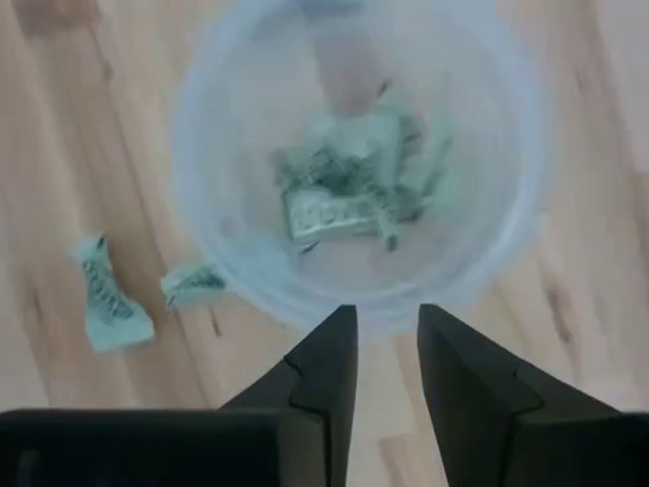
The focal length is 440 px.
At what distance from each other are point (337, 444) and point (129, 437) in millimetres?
40

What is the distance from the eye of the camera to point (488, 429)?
2.53 inches

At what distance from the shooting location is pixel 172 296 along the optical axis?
20.9 cm

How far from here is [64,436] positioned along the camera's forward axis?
0.04 metres

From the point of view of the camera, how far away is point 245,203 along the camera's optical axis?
20.8 cm

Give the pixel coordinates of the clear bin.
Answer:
(331, 264)

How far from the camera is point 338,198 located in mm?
199

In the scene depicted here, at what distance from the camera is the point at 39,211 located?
0.22m

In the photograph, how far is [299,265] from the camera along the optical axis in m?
0.21

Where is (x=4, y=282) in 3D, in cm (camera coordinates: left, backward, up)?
(15.7, -22.1, -1.9)

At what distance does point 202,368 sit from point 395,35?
18.2 centimetres

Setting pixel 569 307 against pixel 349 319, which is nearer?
pixel 349 319

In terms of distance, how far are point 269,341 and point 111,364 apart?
0.260 ft

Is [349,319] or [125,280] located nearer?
[349,319]

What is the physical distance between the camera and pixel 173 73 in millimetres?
209

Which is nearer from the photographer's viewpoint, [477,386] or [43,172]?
[477,386]

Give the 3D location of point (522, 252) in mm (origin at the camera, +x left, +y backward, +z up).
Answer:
(-93, -200, -4)

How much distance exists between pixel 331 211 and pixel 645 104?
0.15 meters
